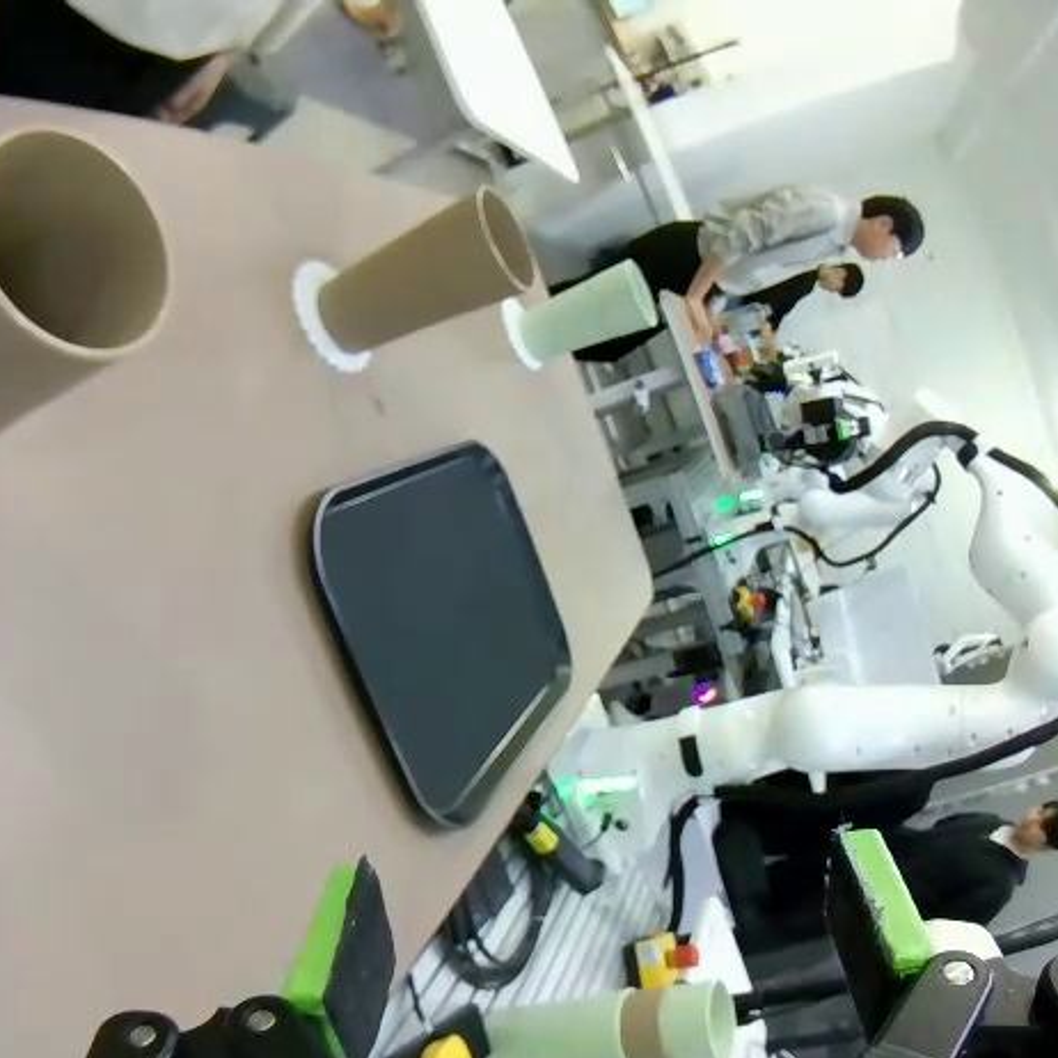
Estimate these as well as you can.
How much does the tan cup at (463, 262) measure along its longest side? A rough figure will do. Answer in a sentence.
It's about 171 millimeters long.
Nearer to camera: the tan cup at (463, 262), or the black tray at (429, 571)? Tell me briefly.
The tan cup.
